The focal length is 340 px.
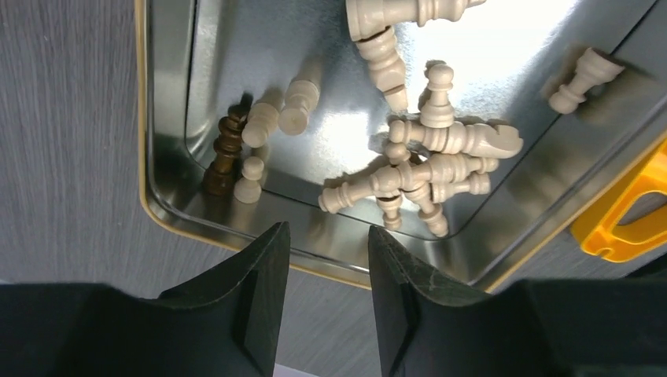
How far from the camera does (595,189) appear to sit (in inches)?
5.42

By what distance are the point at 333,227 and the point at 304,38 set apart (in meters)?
0.109

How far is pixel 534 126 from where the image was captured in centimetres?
17.2

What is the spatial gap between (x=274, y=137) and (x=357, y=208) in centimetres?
6.7

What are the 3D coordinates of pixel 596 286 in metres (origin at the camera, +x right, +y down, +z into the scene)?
(0.027, 0.010, 0.034)

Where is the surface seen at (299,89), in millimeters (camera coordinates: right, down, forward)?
(-16, -49, 164)

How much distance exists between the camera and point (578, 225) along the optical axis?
0.691ft

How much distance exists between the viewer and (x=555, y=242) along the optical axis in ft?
0.753

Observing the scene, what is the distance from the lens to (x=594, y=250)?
20.9cm

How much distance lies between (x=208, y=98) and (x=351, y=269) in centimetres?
12.0

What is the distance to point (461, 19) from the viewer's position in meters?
0.147

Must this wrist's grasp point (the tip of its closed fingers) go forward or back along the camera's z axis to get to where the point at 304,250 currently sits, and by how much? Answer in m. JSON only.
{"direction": "forward", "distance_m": 0.040}

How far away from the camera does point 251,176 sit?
19.0 cm

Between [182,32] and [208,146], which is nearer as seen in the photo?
[182,32]

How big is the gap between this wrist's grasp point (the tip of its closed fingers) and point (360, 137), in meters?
0.062

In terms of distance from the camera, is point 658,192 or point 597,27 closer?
point 597,27

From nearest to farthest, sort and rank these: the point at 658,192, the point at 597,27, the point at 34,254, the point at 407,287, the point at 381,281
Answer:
the point at 407,287 → the point at 381,281 → the point at 597,27 → the point at 658,192 → the point at 34,254

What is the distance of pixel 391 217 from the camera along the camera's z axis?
20.5 cm

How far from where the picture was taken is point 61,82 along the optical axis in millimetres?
188

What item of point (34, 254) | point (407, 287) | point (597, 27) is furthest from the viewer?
point (34, 254)

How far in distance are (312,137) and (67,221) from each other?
0.701 feet

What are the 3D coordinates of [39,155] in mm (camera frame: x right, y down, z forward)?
(-193, -23, 221)

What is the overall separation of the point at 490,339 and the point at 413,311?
2.7cm

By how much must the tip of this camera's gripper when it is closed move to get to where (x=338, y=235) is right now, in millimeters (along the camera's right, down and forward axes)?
(7, 9, 58)

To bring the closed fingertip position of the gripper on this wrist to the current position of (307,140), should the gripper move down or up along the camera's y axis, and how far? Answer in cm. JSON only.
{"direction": "up", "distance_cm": 4.6}

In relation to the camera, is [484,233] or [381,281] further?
[484,233]

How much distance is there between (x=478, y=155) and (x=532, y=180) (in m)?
0.032
